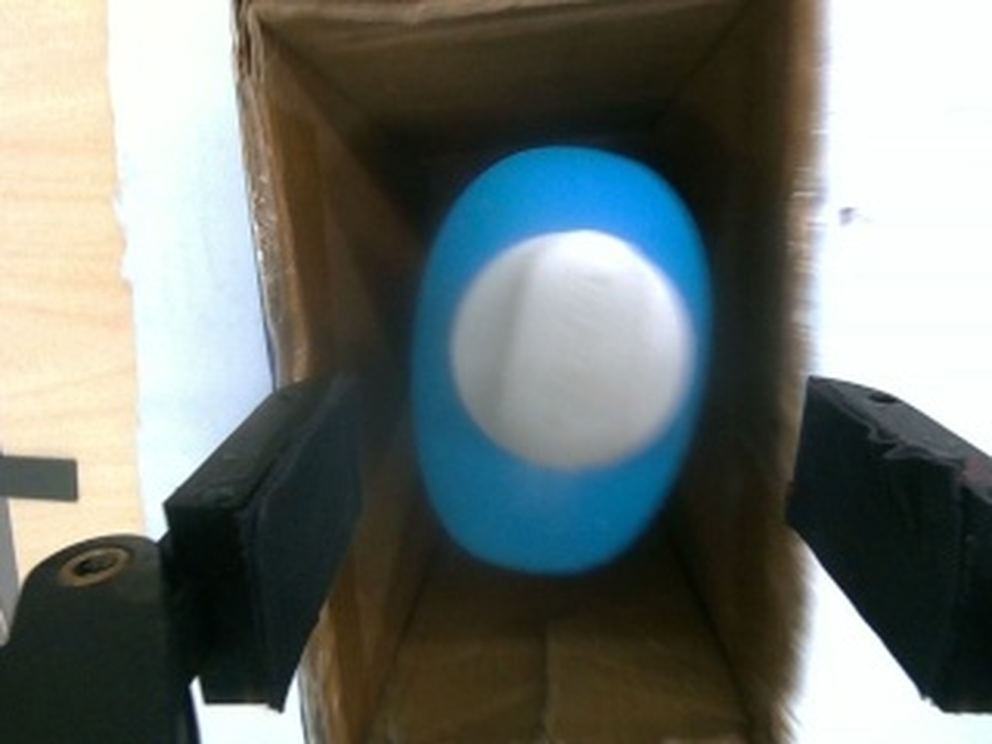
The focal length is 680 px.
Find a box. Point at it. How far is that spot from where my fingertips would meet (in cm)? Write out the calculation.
Where the fingertips would meet: at (566, 417), depth ≈ 11.4 cm
Box: at (395, 91), depth ≈ 16.3 cm
Ahead = object depth − fingertip depth = 16.3 − 11.4 = 4.9 cm
Right of the fingertips ≈ -3.7 cm
Down from the fingertips ≈ -7.6 cm
Straight-line distance = √(ahead² + right² + down²) = √(4.9² + (-3.7)² + (-7.6)²) = 9.8 cm
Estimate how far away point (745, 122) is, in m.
0.138
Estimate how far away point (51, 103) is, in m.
0.300
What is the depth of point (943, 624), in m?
0.069
